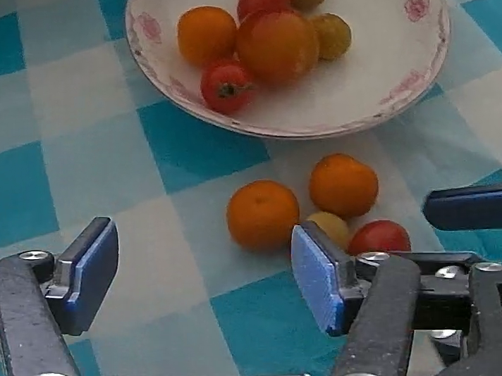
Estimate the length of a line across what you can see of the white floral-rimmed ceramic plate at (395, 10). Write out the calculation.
Real span ≈ 18.1 cm
Edges: (125, 18), (449, 31)
Span in pixels = √((449 − 125)² + (31 − 18)²) = 324 px
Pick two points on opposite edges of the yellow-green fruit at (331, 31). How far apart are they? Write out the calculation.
Real span ≈ 2.5 cm
Edges: (327, 13), (338, 57)
Span in pixels = √((338 − 327)² + (57 − 13)²) = 45 px
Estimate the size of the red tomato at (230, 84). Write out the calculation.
Real span ≈ 2.5 cm
Edges: (203, 98), (250, 74)
Span in pixels = √((250 − 203)² + (98 − 74)²) = 53 px
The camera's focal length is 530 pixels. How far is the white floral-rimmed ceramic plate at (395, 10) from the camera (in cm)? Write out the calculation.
Distance from the camera = focal length × real span ÷ span in pixels = 530 × 18.1 ÷ 324 = 29.6 cm
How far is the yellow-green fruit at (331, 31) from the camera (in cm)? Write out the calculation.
Distance from the camera = focal length × real span ÷ span in pixels = 530 × 2.5 ÷ 45 = 29.4 cm
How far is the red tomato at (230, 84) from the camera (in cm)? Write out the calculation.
Distance from the camera = focal length × real span ÷ span in pixels = 530 × 2.5 ÷ 53 = 25.0 cm
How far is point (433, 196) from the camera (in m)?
0.207
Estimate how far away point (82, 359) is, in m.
0.211
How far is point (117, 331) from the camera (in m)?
0.219
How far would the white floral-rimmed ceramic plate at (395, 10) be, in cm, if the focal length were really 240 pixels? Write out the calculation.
Distance from the camera = focal length × real span ÷ span in pixels = 240 × 18.1 ÷ 324 = 13.4 cm
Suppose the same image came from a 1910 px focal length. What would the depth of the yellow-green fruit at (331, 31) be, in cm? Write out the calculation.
Distance from the camera = focal length × real span ÷ span in pixels = 1910 × 2.5 ÷ 45 = 106.1 cm
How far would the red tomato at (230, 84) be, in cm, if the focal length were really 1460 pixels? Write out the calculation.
Distance from the camera = focal length × real span ÷ span in pixels = 1460 × 2.5 ÷ 53 = 68.9 cm
